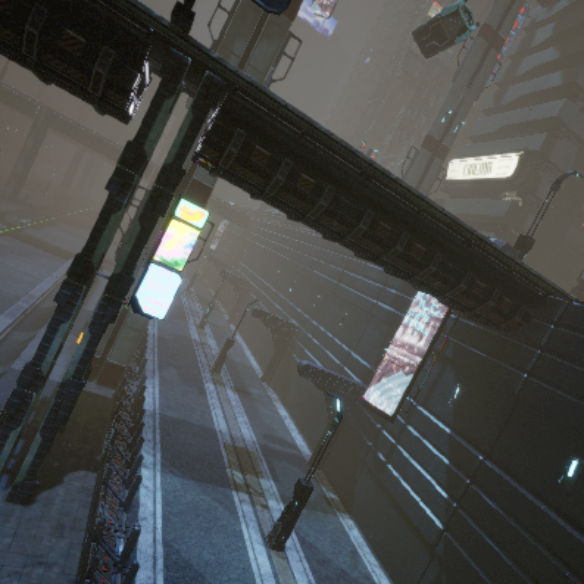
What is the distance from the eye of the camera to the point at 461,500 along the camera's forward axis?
1522 cm

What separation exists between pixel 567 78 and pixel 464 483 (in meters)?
37.2

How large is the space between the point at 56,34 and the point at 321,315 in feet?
78.6

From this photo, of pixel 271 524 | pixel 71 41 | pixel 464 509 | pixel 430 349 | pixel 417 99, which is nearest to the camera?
pixel 71 41

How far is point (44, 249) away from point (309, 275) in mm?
29012

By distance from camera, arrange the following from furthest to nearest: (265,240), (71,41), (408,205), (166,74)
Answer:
(265,240)
(408,205)
(166,74)
(71,41)

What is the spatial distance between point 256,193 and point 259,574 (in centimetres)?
1134

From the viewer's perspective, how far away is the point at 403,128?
220 ft

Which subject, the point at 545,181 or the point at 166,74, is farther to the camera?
the point at 545,181

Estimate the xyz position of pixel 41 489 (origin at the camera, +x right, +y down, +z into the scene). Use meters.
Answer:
(-6.96, 5.62, 13.76)

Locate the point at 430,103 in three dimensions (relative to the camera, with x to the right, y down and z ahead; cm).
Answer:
(1974, -2616, 6640)

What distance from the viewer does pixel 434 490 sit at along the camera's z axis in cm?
1627

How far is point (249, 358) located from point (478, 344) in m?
25.7

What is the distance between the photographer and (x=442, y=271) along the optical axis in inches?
566

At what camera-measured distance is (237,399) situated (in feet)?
94.3

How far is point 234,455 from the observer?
21188mm

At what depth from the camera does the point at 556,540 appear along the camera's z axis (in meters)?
11.6

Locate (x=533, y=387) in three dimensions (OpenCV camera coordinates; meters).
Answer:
(7.92, 3.14, 14.42)

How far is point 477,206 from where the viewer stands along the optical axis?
41.4 metres

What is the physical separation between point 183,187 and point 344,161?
34.5 ft

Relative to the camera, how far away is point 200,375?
1181 inches

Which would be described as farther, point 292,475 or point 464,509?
point 292,475

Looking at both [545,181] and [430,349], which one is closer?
[430,349]
